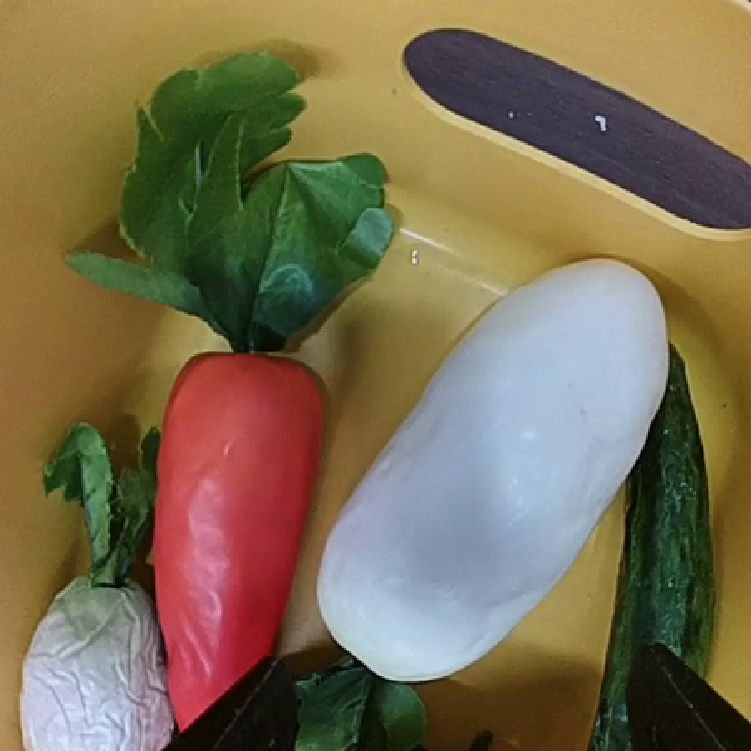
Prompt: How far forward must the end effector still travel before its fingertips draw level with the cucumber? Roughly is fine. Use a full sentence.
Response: The approach-axis offset between the TCP and the cucumber is 4 centimetres.

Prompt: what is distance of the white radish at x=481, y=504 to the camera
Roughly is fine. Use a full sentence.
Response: The camera is separated from the white radish at x=481, y=504 by 12 centimetres.

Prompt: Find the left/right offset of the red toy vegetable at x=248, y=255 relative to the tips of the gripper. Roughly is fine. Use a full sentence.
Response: The TCP must translate sideways to align with the red toy vegetable at x=248, y=255, by 6 centimetres left.

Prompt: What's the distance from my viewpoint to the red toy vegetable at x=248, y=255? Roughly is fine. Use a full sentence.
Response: From the viewpoint of this photo, the red toy vegetable at x=248, y=255 is 14 centimetres away.

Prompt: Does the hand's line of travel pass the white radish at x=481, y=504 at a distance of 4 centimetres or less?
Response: Yep.

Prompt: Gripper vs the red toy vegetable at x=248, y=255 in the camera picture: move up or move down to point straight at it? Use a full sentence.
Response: In the wrist camera image, pointing straight at the red toy vegetable at x=248, y=255 requires the gripper to move up.

